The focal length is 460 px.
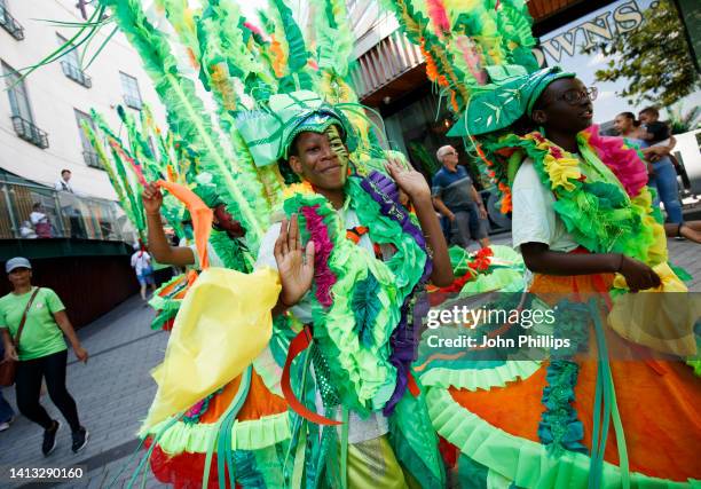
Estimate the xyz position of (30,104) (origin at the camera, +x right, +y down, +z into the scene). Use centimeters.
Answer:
(-1001, -437, 1436)

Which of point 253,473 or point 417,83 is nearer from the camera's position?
point 253,473

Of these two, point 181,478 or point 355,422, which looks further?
point 181,478

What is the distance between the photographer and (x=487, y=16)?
83.2 inches

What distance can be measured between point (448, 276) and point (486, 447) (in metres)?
0.58

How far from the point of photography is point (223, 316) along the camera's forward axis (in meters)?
1.03

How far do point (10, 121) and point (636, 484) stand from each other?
1627 centimetres

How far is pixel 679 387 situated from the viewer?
4.45ft

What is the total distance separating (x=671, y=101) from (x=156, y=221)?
25.1ft

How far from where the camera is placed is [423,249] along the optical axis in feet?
5.34

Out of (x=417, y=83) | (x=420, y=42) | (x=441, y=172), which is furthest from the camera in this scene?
(x=417, y=83)

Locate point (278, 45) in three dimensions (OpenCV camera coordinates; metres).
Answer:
(-0.32, -0.89, 2.04)

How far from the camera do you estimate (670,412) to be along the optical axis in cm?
133

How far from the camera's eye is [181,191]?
1.24 meters

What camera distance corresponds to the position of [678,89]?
681 cm

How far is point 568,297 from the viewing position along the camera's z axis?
162 centimetres

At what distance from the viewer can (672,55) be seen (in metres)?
6.74

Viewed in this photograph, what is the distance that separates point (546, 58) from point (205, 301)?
8.25m

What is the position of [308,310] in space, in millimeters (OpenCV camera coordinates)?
(-133, 212, 1466)

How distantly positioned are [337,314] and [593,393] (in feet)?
2.75

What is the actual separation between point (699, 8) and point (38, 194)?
12805 millimetres

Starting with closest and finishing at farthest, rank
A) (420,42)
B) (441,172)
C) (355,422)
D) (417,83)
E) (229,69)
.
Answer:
(355,422), (229,69), (420,42), (441,172), (417,83)

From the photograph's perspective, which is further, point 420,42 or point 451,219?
point 451,219
